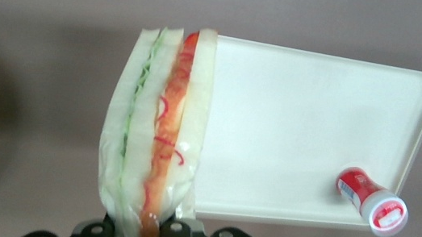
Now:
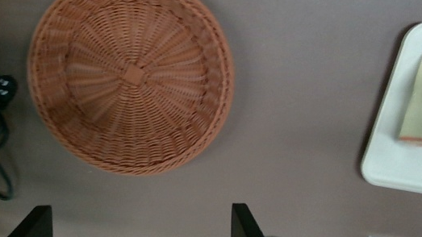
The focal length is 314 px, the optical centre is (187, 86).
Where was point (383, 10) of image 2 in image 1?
[161, 21]
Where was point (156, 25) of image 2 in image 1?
out of view
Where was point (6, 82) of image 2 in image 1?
out of view
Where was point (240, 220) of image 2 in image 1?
on the gripper
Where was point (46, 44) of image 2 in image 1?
out of view
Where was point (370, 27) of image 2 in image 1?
hidden
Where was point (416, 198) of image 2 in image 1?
[222, 224]
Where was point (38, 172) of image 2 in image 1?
out of view
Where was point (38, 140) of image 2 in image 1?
out of view
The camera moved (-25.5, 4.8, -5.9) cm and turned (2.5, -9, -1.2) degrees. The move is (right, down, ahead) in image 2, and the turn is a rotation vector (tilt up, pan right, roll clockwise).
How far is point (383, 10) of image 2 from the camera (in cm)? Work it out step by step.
Same point in image 1: (161, 21)
Lens distortion: small
Without the rotation = (161, 21) rotated by (-2.5, 9, 1.2) degrees = (212, 35)
Shift in x = 212 - 383 = -171 px
Pixels from centre = 212 - 187 = 25 px
Depth = (focal length * move right - pixels from centre * move ahead) / shift = (314 * (-25.5) - 25 * (-5.9)) / (-171) = (-8007 - (-147.5)) / (-171) = -7859.5 / (-171) = 46.0 cm
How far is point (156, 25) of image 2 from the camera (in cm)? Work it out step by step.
Same point in image 1: out of view, so can't triangulate
Depth by eye ≈ 46.1 cm
